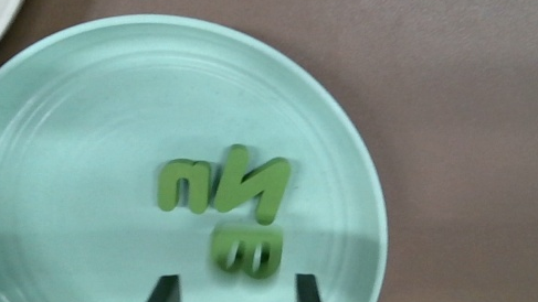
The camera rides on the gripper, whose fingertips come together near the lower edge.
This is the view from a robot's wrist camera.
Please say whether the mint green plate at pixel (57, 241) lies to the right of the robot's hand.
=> Nope
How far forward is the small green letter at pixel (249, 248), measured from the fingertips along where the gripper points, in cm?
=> 4.1 centimetres ahead.
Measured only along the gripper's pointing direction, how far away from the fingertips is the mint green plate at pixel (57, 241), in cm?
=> Roughly 5.2 centimetres ahead of the tips.
